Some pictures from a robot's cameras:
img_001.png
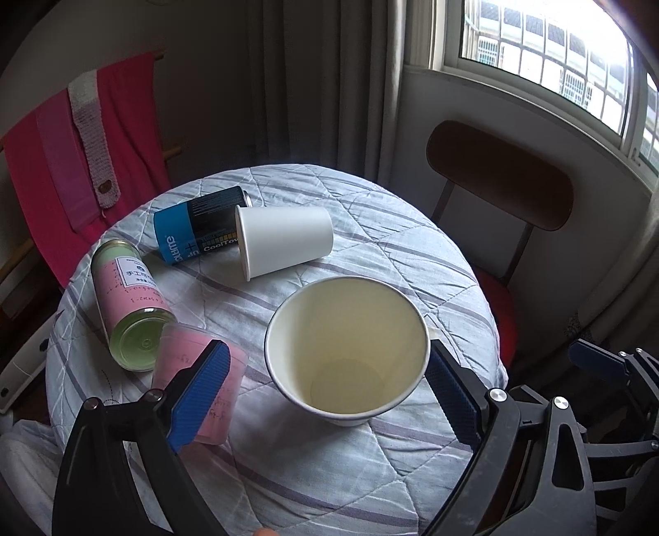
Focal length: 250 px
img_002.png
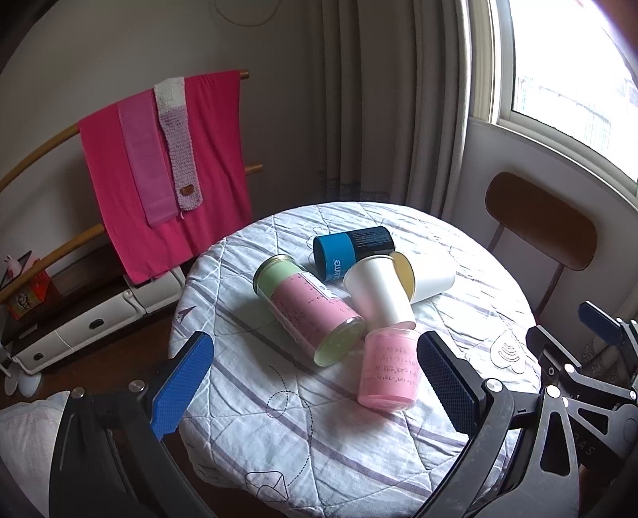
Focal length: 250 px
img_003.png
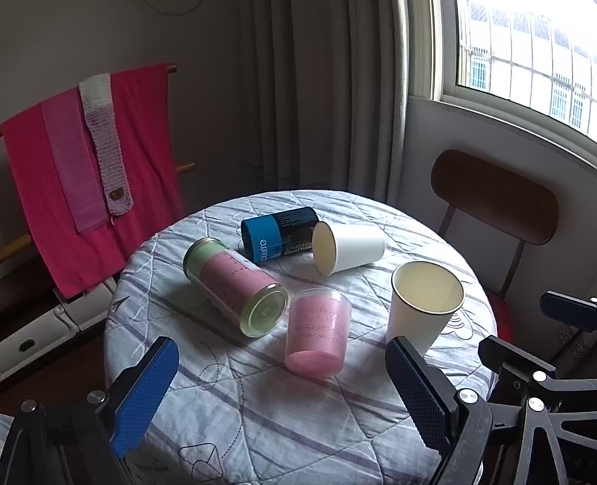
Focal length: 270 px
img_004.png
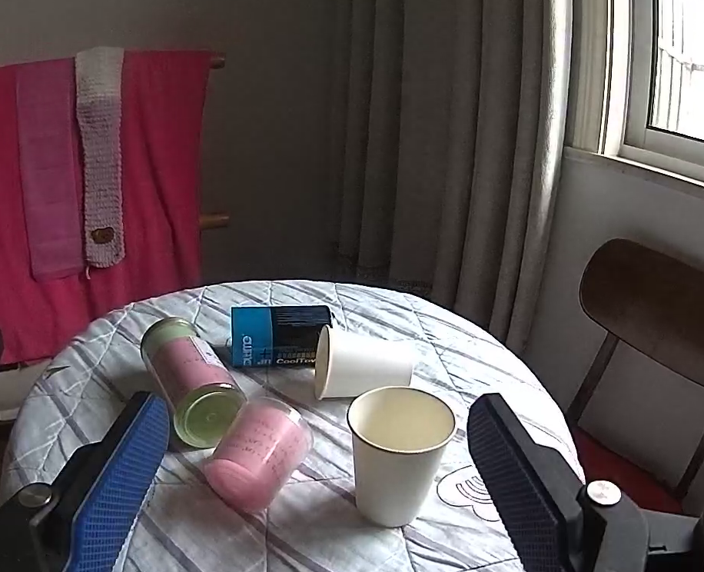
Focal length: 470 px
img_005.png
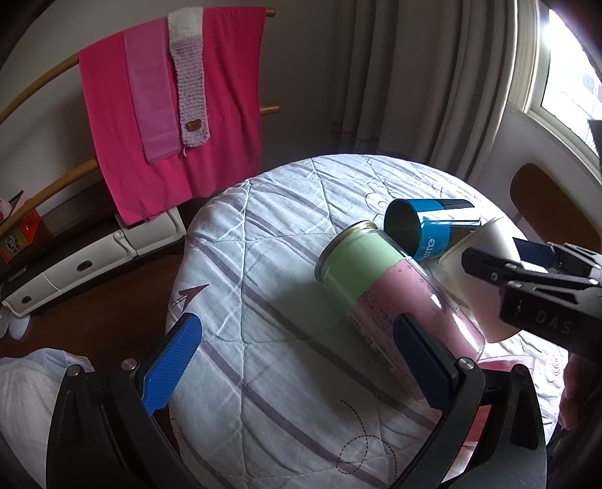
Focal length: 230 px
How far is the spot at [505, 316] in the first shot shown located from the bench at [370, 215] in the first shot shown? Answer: 502 millimetres
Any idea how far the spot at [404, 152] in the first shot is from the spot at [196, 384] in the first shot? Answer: 881 millimetres
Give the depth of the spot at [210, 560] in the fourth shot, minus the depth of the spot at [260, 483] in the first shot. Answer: 151 millimetres
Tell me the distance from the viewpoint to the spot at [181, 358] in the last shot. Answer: 86 millimetres
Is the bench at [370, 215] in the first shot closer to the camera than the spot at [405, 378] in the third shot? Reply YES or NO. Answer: NO
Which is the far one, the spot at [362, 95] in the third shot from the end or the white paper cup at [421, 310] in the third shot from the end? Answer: the spot at [362, 95] in the third shot from the end
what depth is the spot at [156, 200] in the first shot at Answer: 373 millimetres
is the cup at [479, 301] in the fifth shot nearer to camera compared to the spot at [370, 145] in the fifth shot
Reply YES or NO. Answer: YES
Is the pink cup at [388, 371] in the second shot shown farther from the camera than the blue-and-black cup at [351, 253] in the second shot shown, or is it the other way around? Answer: the blue-and-black cup
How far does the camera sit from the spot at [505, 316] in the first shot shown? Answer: 532 millimetres
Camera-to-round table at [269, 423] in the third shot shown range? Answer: 201 millimetres
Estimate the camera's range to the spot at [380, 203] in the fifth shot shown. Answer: 288 millimetres
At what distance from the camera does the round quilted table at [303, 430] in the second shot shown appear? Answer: 194 millimetres
